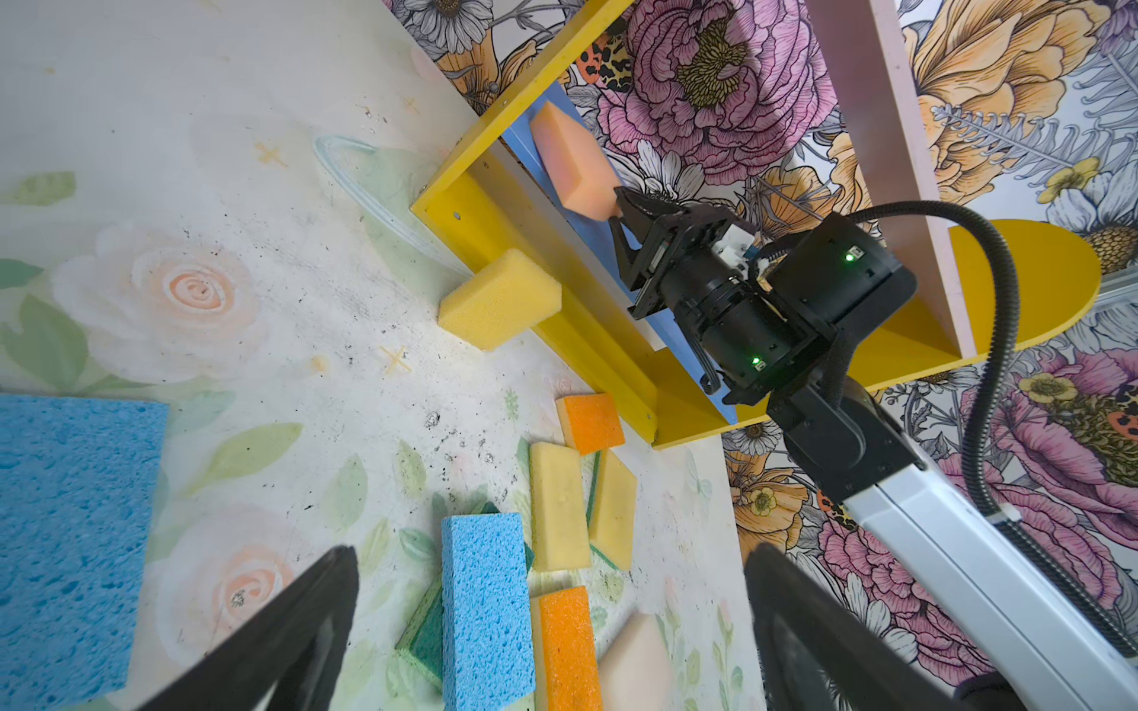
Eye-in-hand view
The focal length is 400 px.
The distance from the camera to the thick yellow sponge at (555, 463) is 43.9 centimetres.
Measured in 3D, the distance from the small yellow sponge at (511, 294) to the thick yellow sponge at (555, 463) is 18.5 centimetres.
For the small yellow sponge at (511, 294), the width is 7.2 centimetres.
